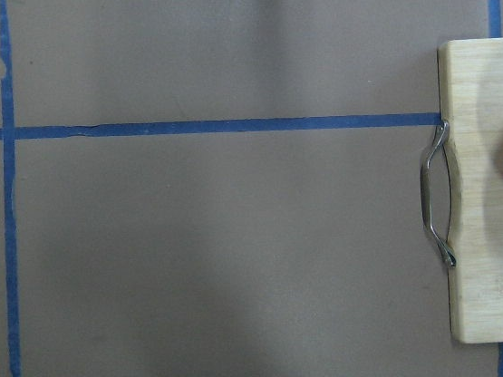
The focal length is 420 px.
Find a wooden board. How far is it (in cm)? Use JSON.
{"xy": [478, 69], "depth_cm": 32.7}
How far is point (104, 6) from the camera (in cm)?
34.4
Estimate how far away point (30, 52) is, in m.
0.345
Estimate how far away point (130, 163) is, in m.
0.345
